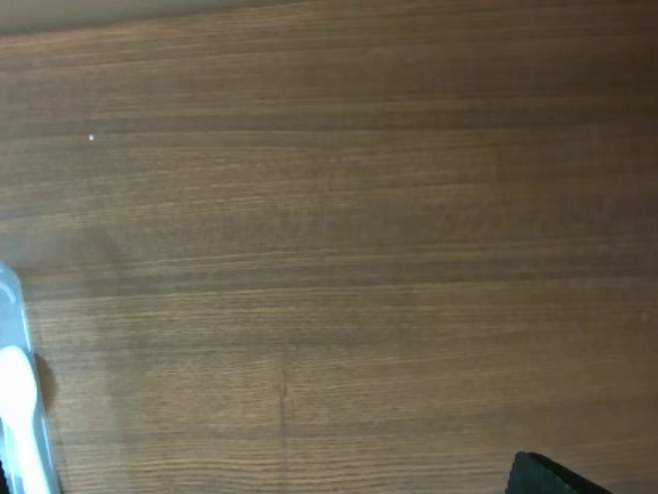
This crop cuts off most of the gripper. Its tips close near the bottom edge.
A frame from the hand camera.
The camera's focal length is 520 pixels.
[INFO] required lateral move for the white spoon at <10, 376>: left
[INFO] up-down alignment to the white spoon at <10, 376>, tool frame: down: 12.6 cm
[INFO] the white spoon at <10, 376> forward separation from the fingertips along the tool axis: 21.3 cm
